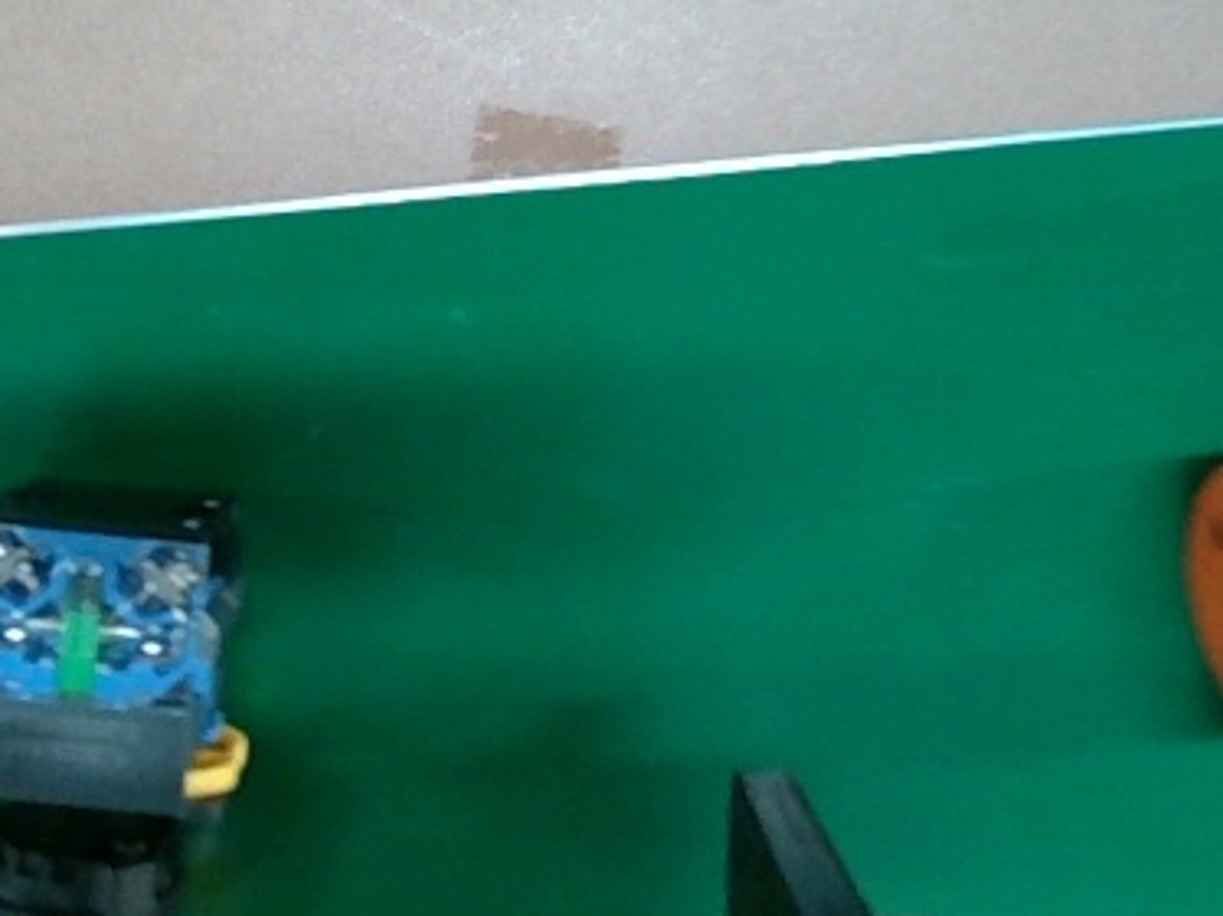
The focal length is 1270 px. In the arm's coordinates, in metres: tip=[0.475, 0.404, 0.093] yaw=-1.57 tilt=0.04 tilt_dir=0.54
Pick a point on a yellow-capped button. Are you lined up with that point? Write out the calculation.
Yellow-capped button: at (80, 812)
Where the gripper would land: (384, 719)
Offset right in the image ≈ -0.037 m
Offset up in the image ≈ -0.001 m
Image right, in the arm's axes = (cos(yaw), sin(yaw)) = (cos(-1.57), sin(-1.57)) = (0.001, -1.000)
Image up, in the arm's axes = (-sin(yaw), cos(yaw)) = (1.000, 0.001)
Move = offset right * image right + offset up * image up = -0.037 * (0.001, -1.000) + (-0.001) * (1.000, 0.001) = (-0.001, 0.037) m
Target = tip + move = (0.475, 0.404) + (-0.001, 0.037) = (0.474, 0.441) m
Distance to move = sqrt((-0.001)^2 + 0.037^2) = 0.037 m
Lined up (within 0.02 m)? 0.037 >= 0.02, so no
